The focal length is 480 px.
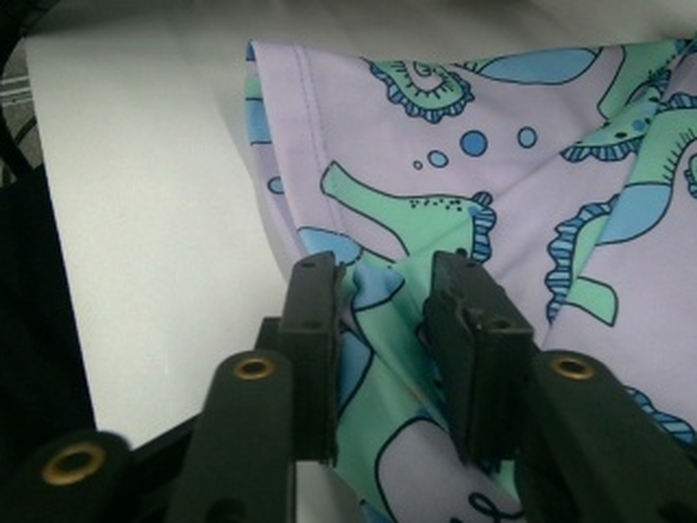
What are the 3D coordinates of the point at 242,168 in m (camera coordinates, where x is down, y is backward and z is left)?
(-0.027, -0.136, 0.030)

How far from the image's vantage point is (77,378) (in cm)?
19.4

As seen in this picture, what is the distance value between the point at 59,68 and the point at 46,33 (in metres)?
0.020

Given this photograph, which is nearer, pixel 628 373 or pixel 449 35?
pixel 628 373

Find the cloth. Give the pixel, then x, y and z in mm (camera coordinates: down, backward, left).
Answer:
(589,142), at (-35, -139, -70)

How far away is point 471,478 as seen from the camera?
0.257 ft

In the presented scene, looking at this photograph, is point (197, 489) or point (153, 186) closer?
point (197, 489)

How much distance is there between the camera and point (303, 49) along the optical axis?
0.449ft

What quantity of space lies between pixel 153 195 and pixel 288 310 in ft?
0.241

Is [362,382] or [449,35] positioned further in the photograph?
[449,35]

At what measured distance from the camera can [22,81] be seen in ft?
3.644

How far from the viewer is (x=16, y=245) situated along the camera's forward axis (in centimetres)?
21.3

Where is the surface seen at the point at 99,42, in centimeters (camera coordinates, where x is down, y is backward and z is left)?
(-7.5, -16.0, 8.5)

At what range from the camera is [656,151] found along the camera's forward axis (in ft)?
0.440

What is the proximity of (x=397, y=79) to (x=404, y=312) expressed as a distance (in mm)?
82

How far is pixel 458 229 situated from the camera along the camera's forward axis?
0.127 m

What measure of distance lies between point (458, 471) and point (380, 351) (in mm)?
24

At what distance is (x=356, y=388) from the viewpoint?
0.084 m
